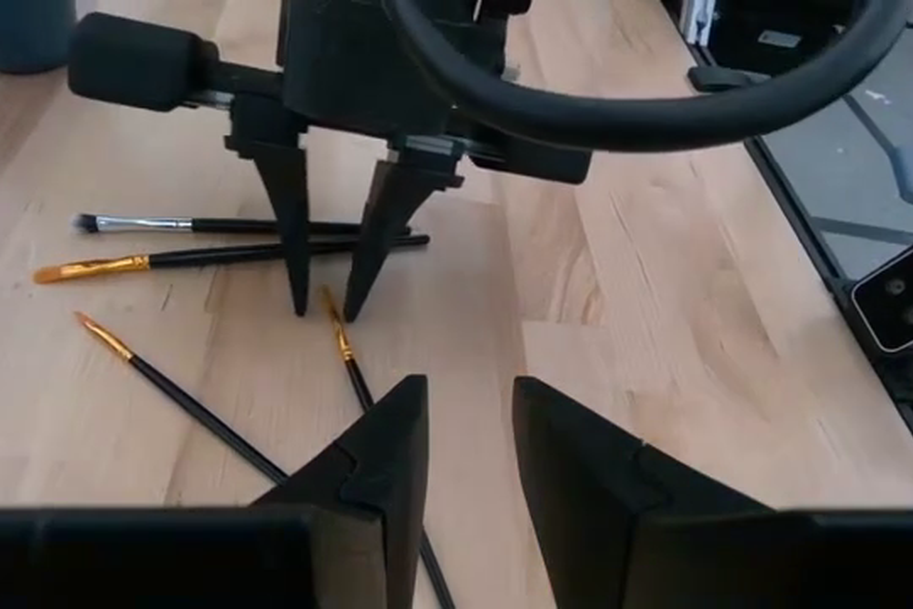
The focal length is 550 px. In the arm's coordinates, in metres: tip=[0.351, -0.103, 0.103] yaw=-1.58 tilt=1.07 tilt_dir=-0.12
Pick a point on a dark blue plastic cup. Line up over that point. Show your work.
Dark blue plastic cup: at (10, 32)
Spot straight below the gripper: (394, 560)
Gap right in the picture ≈ -0.214 m
Gap up in the picture ≈ 0.234 m
Picture right, in the arm's axes = (cos(yaw), sin(yaw)) = (cos(-1.58), sin(-1.58)) = (-0.009, -1.000)
Picture up, in the arm's axes = (-sin(yaw), cos(yaw)) = (1.000, -0.009)
Move = gap right × picture right + gap up × picture up = -0.214 × (-0.009, -1.000) + 0.234 × (1.000, -0.009) = (0.236, 0.212) m
Target = tip + move = (0.351, -0.103) + (0.236, 0.212) = (0.587, 0.109) m
Distance to move = √(0.236² + 0.212²) = 0.317 m
Lined up to begin with (within 0.02 m)? 0.317 ≥ 0.02, so no
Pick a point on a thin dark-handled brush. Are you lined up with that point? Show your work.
Thin dark-handled brush: at (357, 379)
Spot straight below the gripper: (394, 560)
Gap right in the picture ≈ -0.019 m
Gap up in the picture ≈ 0.068 m
Picture right, in the arm's axes = (cos(yaw), sin(yaw)) = (cos(-1.58), sin(-1.58)) = (-0.009, -1.000)
Picture up, in the arm's axes = (-sin(yaw), cos(yaw)) = (1.000, -0.009)
Move = gap right × picture right + gap up × picture up = -0.019 × (-0.009, -1.000) + 0.068 × (1.000, -0.009) = (0.068, 0.018) m
Target = tip + move = (0.351, -0.103) + (0.068, 0.018) = (0.419, -0.085) m
Distance to move = √(0.068² + 0.018²) = 0.070 m
Lined up (within 0.02 m)? 0.070 ≥ 0.02, so no
